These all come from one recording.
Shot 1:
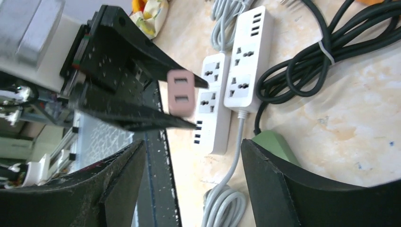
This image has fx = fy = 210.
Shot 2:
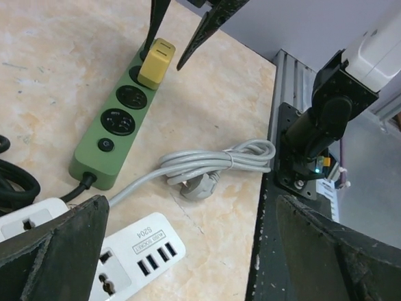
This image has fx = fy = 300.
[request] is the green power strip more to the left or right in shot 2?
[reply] left
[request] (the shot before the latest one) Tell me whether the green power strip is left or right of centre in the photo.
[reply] right
